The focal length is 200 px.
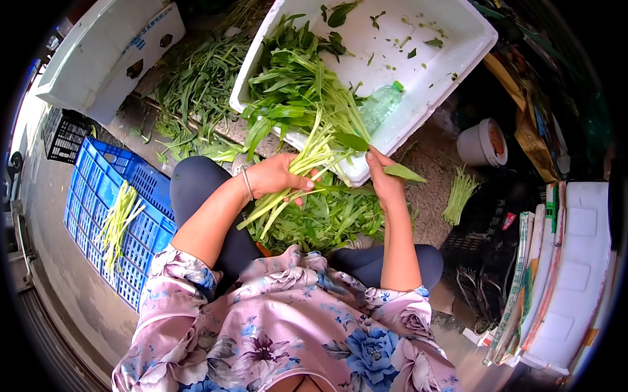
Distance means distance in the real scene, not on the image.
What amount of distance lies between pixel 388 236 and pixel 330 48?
1.781 ft

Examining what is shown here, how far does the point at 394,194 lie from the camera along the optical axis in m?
0.34

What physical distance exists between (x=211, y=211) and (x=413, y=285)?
1.206 feet

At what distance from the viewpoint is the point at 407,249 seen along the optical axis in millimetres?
337

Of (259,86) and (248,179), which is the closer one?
(248,179)

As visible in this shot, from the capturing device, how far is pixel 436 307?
0.89 meters

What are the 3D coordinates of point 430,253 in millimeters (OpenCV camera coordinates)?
(289, 141, 432)

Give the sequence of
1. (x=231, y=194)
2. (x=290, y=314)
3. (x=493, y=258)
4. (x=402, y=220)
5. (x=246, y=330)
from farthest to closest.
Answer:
(x=493, y=258) → (x=402, y=220) → (x=231, y=194) → (x=290, y=314) → (x=246, y=330)

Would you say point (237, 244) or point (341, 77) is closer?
point (237, 244)

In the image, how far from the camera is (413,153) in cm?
75.0

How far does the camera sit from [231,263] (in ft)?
1.21

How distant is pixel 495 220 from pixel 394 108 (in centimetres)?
58.6

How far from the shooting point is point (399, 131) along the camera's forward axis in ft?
1.37

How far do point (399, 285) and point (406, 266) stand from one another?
36 millimetres

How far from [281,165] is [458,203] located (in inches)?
31.41

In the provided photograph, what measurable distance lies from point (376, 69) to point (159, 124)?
2.960ft

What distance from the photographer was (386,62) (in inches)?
19.17

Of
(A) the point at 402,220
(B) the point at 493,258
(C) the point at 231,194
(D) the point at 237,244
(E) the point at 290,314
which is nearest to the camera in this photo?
(E) the point at 290,314

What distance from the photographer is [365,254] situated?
58.4 centimetres

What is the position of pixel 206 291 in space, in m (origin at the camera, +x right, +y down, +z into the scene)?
(-0.176, 0.153, 0.270)

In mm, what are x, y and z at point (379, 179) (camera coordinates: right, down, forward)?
(117, -31, 351)

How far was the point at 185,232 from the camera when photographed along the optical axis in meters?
0.26

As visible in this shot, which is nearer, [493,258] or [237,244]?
[237,244]
